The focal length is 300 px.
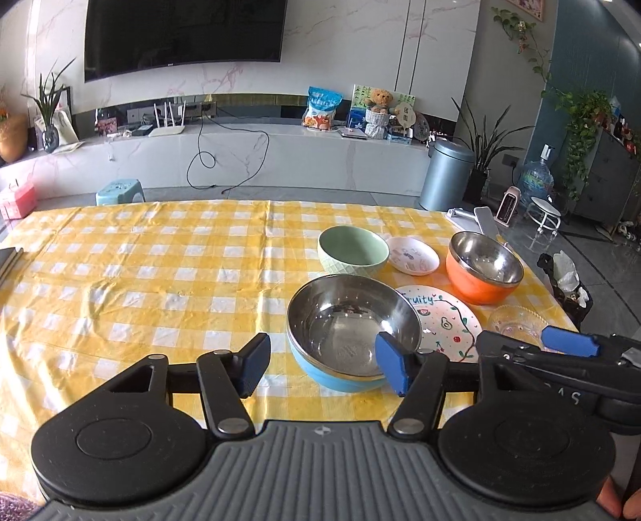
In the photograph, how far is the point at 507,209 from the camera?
5.075 ft

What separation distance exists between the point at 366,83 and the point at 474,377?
1774 mm

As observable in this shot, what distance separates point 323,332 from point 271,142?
1.338 metres

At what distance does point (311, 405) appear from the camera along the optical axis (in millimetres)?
262

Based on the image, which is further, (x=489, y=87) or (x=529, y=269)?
(x=489, y=87)

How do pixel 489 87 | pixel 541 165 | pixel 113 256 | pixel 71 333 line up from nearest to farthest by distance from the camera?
pixel 71 333 → pixel 113 256 → pixel 489 87 → pixel 541 165

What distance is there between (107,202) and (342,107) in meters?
1.344

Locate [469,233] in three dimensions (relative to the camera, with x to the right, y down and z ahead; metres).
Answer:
(0.231, -0.053, 0.424)

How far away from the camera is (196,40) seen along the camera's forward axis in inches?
43.70

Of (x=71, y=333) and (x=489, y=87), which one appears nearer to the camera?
(x=71, y=333)

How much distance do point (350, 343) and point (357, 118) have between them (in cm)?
159.7

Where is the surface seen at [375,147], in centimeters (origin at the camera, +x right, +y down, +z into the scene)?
(29.0, -64.3, 149.8)

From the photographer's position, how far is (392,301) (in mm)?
295

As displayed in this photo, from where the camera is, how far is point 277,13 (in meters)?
1.087

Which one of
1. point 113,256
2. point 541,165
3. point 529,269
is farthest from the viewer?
point 541,165

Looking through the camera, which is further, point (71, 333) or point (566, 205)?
point (566, 205)

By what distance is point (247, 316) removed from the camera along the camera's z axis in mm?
339

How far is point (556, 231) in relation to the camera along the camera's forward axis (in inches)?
63.63

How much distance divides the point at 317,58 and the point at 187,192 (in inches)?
40.05

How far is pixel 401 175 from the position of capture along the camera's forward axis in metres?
1.611

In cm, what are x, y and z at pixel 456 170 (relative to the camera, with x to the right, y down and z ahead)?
(69.9, -50.6, 138.4)

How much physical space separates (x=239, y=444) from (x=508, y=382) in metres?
0.083

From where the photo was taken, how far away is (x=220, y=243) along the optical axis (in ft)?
1.462
